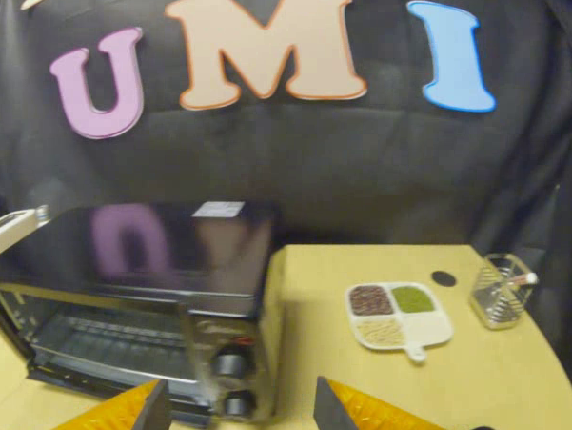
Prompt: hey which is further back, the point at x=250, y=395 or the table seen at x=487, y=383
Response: The table seen at x=487, y=383

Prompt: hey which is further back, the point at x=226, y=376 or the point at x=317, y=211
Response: The point at x=317, y=211

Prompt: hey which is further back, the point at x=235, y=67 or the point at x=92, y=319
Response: The point at x=235, y=67

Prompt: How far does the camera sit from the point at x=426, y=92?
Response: 522 mm

